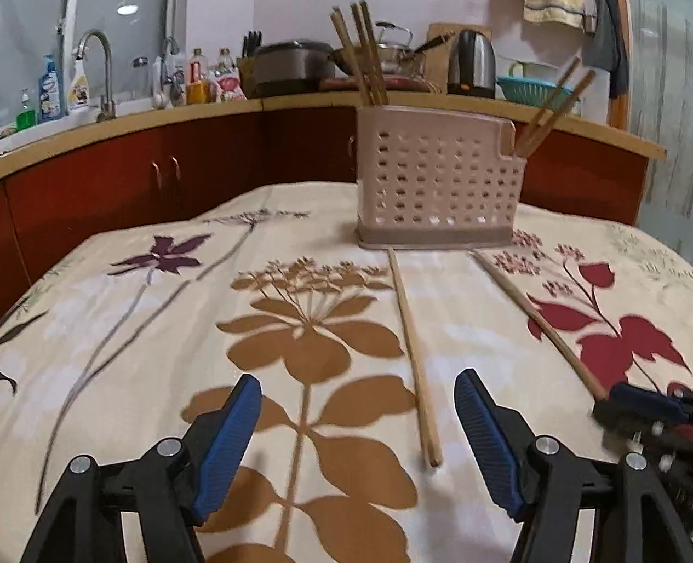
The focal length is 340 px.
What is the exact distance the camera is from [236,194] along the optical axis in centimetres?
96.3

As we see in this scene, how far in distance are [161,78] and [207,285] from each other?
1.283m

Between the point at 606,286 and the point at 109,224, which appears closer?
the point at 606,286

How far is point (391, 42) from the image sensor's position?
861 mm

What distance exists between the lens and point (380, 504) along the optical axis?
12.4 cm

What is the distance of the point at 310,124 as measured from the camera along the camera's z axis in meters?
0.910

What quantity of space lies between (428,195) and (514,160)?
0.109 metres

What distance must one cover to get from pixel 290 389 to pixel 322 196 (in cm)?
45.4

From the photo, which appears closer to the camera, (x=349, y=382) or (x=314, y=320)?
(x=349, y=382)

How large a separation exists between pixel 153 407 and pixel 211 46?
1686 mm

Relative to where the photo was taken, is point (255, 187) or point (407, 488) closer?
point (407, 488)

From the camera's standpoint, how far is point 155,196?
2.322ft

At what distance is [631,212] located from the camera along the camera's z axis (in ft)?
1.909

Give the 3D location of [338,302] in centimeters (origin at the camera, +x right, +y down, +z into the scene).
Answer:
(-0.6, 1.7, 26.5)

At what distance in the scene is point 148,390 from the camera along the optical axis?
176mm

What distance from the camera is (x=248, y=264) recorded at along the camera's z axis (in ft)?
1.058

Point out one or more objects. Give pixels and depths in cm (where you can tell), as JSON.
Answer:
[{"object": "kettle", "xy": [472, 62], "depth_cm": 73.8}, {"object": "glass door", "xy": [683, 90]}, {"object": "pink perforated utensil holder", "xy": [436, 183], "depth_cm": 31.9}, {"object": "wooden counter", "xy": [146, 122], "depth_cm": 61.4}, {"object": "floral tablecloth", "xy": [124, 342], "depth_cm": 21.5}]

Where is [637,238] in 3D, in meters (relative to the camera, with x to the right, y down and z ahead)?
(0.527, -0.085, 0.436)
